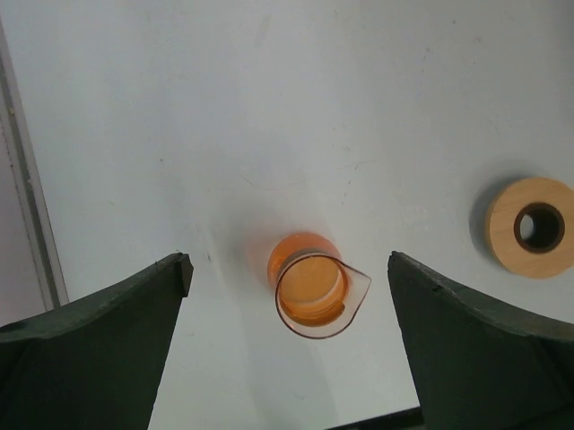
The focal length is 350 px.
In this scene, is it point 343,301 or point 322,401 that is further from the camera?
point 322,401

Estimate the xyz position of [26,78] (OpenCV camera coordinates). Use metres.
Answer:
(-0.307, -0.162, 0.404)

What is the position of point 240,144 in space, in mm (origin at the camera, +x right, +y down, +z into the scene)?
(-58, -86, 413)

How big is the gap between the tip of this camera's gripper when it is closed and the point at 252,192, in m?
0.274

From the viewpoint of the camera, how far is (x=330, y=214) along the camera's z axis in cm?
42.0

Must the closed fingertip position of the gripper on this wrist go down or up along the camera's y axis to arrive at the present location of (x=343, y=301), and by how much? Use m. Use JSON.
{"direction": "down", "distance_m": 0.059}

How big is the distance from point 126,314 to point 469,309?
9.0 centimetres

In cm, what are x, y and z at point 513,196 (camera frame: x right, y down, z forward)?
(25.9, -2.4, 40.2)

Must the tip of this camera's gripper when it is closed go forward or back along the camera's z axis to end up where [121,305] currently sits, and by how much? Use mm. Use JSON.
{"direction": "back", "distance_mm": 56}

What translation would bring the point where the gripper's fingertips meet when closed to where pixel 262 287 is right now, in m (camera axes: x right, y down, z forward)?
(-0.031, 0.065, 0.270)

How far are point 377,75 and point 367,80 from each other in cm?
1.3

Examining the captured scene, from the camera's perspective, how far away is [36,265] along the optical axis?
427 mm

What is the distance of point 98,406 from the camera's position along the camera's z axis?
8.3 cm

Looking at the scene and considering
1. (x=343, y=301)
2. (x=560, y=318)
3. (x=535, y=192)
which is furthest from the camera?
(x=560, y=318)

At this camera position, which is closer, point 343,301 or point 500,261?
point 343,301

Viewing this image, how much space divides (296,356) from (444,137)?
1.054ft

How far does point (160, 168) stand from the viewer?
0.411 m

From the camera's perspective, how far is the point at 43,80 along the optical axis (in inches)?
15.92

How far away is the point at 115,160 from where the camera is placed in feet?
1.342

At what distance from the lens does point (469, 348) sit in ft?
0.273

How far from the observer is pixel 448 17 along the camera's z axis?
1.374 ft

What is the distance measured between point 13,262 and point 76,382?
446 millimetres

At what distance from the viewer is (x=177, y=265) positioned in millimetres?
140

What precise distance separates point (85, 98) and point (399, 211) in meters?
0.395

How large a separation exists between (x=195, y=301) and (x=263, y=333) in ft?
0.293

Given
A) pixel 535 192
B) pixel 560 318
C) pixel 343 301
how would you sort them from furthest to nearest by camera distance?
pixel 560 318 → pixel 535 192 → pixel 343 301
